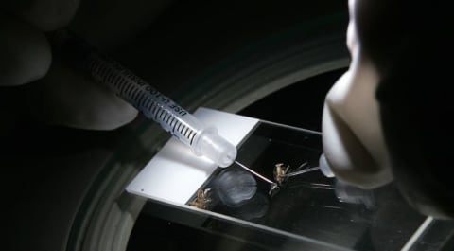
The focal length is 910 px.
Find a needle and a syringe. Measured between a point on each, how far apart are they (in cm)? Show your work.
Needle: at (255, 173), depth ≈ 21.8 cm
Syringe: at (148, 100), depth ≈ 22.2 cm
Difference across the image ≈ 3.2 cm
Depth difference = 22.2 − 21.8 = 0.4 cm
Distance = √(difference across the image² + depth difference²) = √(3.2² + 0.4²) = 3.2 cm
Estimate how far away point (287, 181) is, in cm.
21.7
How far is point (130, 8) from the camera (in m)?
0.245
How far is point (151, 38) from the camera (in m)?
0.256
